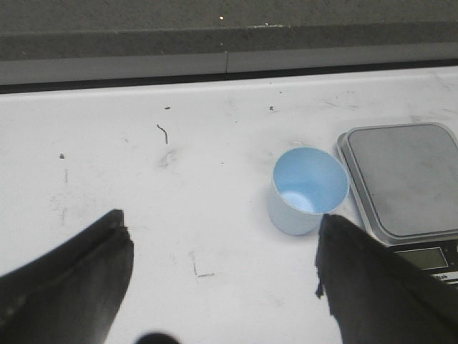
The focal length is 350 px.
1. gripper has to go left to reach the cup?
Nope.
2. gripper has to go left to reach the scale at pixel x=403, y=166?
Nope.
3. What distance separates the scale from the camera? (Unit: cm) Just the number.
41.0
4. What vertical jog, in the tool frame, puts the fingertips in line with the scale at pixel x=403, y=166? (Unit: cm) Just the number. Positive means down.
8.1
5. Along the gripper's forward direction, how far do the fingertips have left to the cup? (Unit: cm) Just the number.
26.5
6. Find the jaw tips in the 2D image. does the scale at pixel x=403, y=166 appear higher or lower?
Higher.
